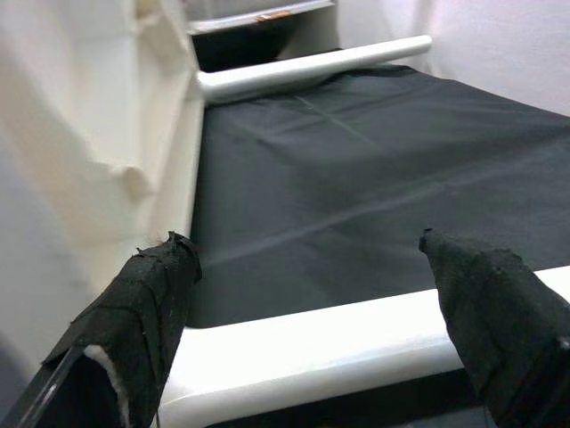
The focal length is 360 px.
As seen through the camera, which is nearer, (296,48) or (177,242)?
(177,242)

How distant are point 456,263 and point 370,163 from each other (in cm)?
31.1

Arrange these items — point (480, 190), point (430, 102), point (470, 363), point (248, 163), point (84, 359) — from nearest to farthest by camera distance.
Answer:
point (84, 359) < point (470, 363) < point (480, 190) < point (248, 163) < point (430, 102)

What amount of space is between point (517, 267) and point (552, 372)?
0.78 inches

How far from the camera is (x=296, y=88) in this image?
642mm

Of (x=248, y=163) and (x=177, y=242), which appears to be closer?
(x=177, y=242)

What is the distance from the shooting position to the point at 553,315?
0.202 ft

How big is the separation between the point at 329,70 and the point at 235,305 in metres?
0.524

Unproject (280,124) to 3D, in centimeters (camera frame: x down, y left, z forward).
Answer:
(-12.6, 1.1, 51.5)

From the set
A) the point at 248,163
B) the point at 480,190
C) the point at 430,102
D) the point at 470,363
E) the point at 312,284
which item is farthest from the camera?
the point at 430,102

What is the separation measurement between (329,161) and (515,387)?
343 millimetres

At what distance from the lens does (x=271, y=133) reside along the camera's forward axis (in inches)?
19.29

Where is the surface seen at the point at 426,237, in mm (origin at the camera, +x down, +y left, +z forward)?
(7, -39, 101)

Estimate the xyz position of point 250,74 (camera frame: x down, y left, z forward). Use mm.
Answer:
(-229, 61, 599)

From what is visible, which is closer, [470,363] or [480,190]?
[470,363]

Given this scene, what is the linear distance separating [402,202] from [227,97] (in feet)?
1.329

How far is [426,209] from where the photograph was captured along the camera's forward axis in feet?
0.976

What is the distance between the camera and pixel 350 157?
0.404 metres

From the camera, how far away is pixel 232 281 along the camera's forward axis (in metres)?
0.238

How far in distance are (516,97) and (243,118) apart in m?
0.408

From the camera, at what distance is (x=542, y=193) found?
302 mm

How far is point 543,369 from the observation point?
2.42 inches

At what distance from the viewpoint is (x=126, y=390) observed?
0.212 feet
